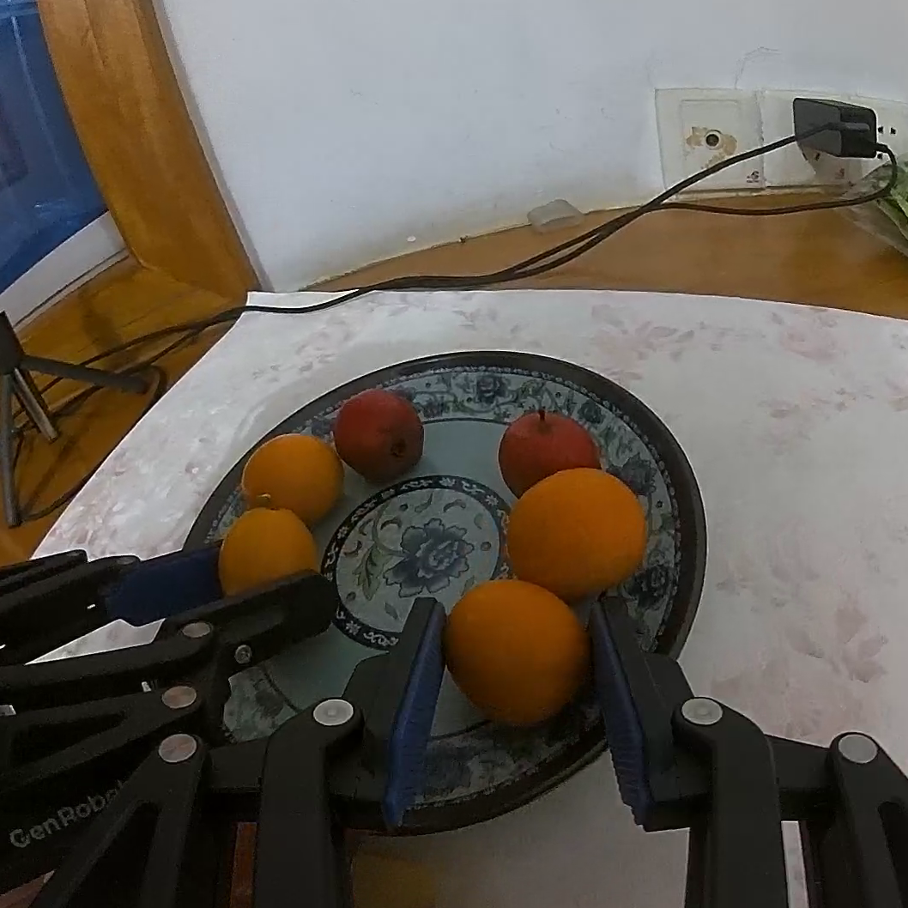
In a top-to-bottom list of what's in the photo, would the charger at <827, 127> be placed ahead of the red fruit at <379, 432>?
yes
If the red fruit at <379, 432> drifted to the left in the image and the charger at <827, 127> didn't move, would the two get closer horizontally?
no
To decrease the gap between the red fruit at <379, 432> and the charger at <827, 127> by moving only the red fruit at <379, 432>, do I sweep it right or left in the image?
right
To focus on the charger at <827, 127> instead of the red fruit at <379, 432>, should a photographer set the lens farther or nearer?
farther
